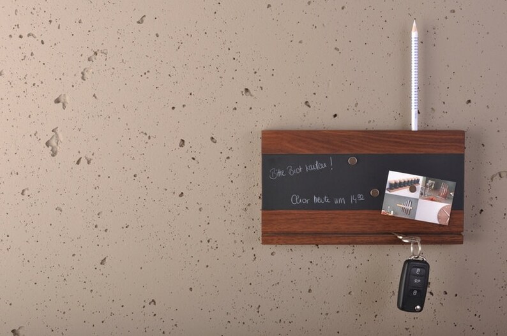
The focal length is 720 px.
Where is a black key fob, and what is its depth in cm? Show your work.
Pixel: (413, 285)
Edge pixels: (408, 311), (420, 257)
Apparent span = √((420 - 408)² + (311 - 257)²) = 55 px
Actual span ≈ 7.1 cm
Depth = focal length · actual span / apparent span = 720 · 7.1 / 55 = 92.9 cm
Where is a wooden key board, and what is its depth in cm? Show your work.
Pixel: (354, 184)
Edge pixels: (264, 192), (463, 175)
Apparent span = √((463 - 264)² + (192 - 175)²) = 200 px
Actual span ≈ 26.2 cm
Depth = focal length · actual span / apparent span = 720 · 26.2 / 200 = 94.3 cm
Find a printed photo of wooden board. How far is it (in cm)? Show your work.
Pixel: (419, 197)
Edge pixels: (385, 193), (452, 203)
Apparent span = √((452 - 385)² + (203 - 193)²) = 68 px
Actual span ≈ 8.7 cm
Depth = focal length · actual span / apparent span = 720 · 8.7 / 68 = 92.1 cm
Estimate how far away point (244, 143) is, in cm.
95.3
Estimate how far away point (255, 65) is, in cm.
95.0
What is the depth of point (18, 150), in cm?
95.3
